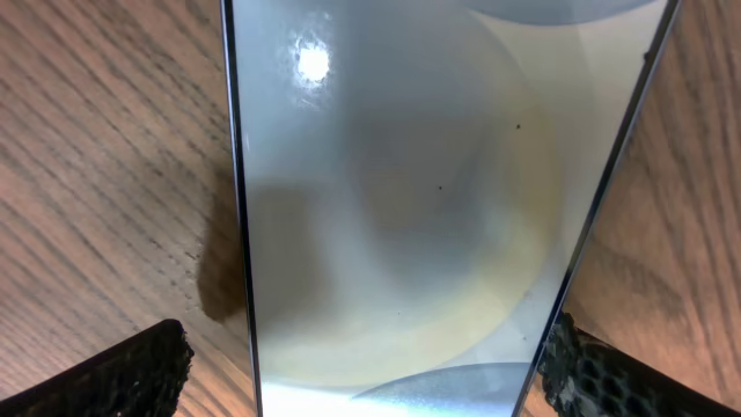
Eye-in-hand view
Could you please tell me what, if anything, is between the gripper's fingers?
A flat, glossy rectangular object.
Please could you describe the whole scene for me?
A glossy, pale rectangular object with thin dark edges lies on a brown wood-grain surface, with a bright light reflected near its top left. Black, textured gripper fingers reach in from the lower left and lower right, on either side of it.
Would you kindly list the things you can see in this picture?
I can see a shiny, pale rectangular object with dark edges, a wood-grain surface and two black textured gripper fingers.
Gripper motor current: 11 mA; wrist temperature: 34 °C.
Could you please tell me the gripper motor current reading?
The gripper motor current is 11 mA.
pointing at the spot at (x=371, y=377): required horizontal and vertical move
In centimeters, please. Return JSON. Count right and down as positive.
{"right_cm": 0, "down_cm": 2}
